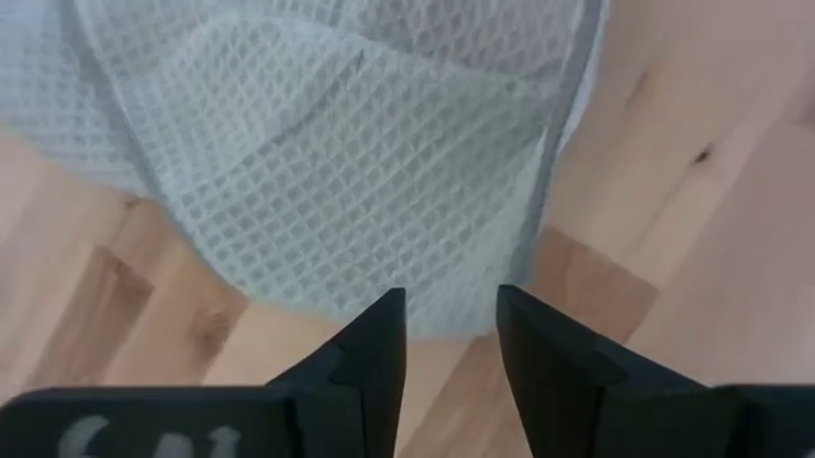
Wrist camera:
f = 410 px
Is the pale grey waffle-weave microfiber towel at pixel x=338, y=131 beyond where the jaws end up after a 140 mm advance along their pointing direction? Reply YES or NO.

NO

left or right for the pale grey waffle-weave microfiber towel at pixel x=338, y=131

Looks like left.

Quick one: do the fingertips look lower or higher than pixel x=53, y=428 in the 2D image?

In the 2D image, the fingertips appear higher than pixel x=53, y=428.

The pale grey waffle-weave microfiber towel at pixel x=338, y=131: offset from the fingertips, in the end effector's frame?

The gripper should go 40 mm to the left, 37 mm up and 73 mm forward.

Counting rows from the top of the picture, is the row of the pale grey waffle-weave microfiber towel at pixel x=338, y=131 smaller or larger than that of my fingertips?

The row number is smaller for the pale grey waffle-weave microfiber towel at pixel x=338, y=131.

